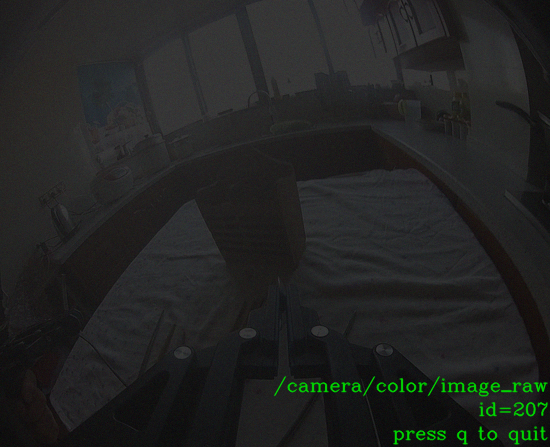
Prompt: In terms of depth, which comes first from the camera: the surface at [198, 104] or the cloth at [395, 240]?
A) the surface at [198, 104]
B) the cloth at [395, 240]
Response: B) the cloth at [395, 240]

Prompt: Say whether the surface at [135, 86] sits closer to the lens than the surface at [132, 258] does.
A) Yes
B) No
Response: B) No

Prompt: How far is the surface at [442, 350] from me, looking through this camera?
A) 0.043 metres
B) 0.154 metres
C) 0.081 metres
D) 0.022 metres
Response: B) 0.154 metres

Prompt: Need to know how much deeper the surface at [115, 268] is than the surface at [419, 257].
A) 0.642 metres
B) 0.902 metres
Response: A) 0.642 metres

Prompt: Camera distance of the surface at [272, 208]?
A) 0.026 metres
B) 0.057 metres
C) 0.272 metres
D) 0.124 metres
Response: C) 0.272 metres

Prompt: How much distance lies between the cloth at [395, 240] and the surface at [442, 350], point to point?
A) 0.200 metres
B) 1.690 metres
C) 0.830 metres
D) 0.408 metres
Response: A) 0.200 metres

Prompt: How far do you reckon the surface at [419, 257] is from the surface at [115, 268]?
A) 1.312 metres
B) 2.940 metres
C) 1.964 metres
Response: A) 1.312 metres

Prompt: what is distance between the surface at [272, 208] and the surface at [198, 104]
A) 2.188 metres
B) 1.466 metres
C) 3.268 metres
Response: A) 2.188 metres

